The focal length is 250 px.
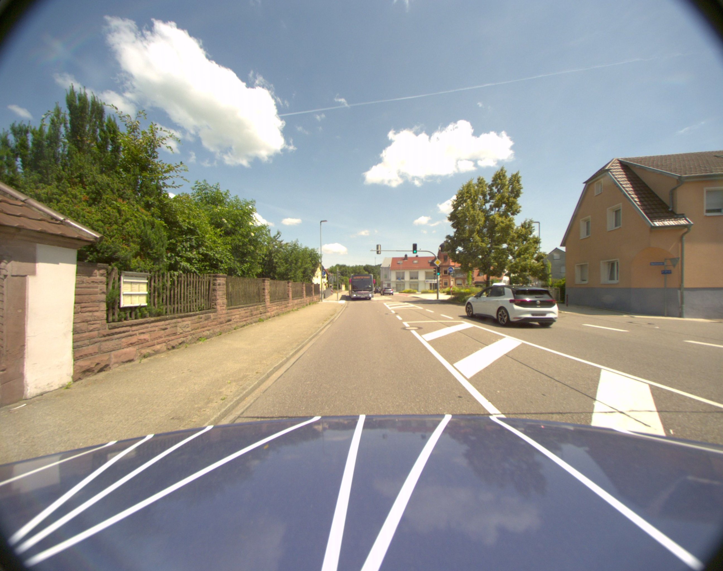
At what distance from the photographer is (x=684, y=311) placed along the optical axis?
12.9 metres

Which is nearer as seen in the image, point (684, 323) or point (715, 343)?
point (715, 343)

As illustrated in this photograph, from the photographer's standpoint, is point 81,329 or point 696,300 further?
point 696,300

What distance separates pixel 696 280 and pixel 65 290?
22947mm

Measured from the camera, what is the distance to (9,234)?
3.15 meters

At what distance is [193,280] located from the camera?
22.2 feet

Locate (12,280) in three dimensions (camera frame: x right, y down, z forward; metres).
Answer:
(-4.44, -0.10, 3.22)

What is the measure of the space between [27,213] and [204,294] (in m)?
3.86

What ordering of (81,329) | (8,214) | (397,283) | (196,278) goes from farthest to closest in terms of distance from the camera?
(397,283) → (196,278) → (81,329) → (8,214)

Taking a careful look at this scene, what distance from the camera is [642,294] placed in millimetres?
13913

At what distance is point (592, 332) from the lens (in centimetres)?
920

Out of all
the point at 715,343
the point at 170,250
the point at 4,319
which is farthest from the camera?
the point at 715,343

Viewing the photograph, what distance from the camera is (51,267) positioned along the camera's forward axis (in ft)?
11.8

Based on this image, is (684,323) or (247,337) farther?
(684,323)

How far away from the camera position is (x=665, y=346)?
704 cm

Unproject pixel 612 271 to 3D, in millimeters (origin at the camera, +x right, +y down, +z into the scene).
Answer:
(16101, -1080, 16405)

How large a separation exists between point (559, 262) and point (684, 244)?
4871cm

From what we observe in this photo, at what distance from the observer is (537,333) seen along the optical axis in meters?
8.92

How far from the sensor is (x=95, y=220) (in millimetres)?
4571

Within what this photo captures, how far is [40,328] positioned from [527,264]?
21404 mm

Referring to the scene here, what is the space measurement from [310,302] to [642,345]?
17896mm

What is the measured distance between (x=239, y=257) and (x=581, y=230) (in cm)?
2269

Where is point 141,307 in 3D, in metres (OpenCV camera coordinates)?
(-4.50, 0.39, 5.17)
